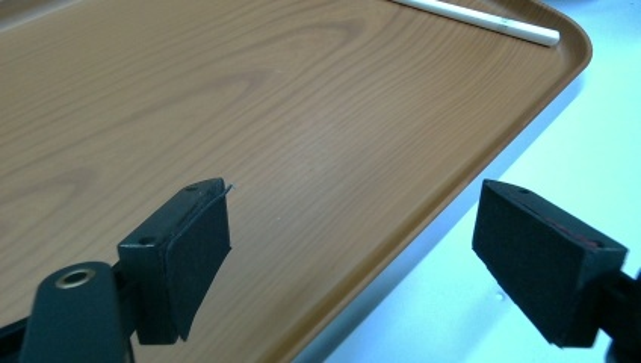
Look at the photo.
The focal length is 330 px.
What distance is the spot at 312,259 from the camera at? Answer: about 5.5 inches
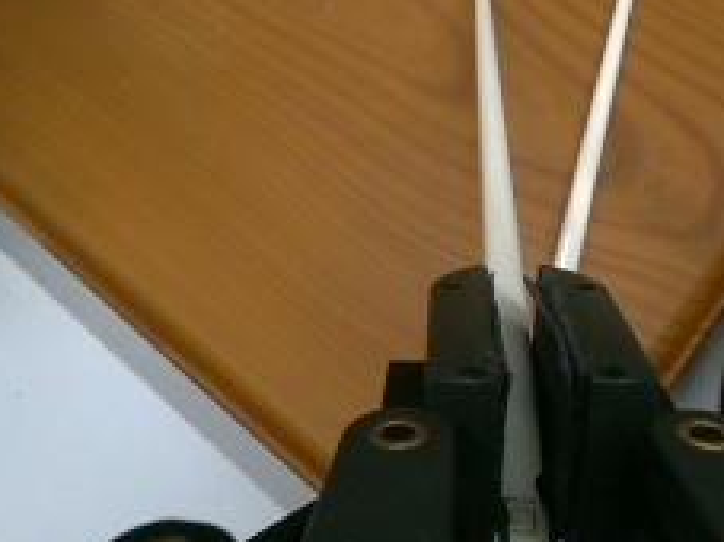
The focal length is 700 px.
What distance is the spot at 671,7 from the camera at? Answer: about 8.9 inches
